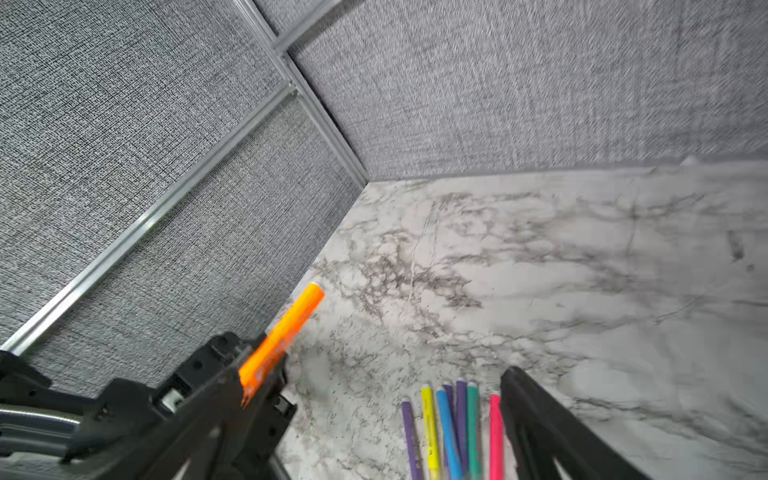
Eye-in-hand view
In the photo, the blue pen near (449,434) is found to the right of the gripper.
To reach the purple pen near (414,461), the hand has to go right.
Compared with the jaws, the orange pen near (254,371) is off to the left.
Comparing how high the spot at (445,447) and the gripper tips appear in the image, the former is lower.
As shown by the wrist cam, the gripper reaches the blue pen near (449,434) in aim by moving down.
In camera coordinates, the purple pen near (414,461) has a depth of 14.6 inches.
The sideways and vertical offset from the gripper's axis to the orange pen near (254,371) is 3.0 inches left and 2.4 inches down.
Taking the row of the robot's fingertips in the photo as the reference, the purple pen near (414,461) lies below it.
